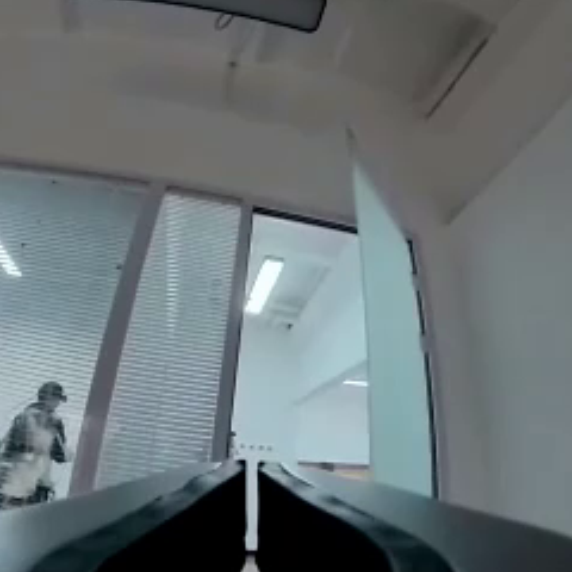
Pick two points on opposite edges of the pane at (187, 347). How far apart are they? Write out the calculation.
Physical size ≈ 36.1 cm
Edge pixels: (129, 338), (223, 354)
Apparent size = √((223 - 129)² + (354 - 338)²) = 95 px
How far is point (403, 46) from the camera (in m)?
2.136
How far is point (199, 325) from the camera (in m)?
1.385
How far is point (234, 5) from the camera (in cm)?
129.1
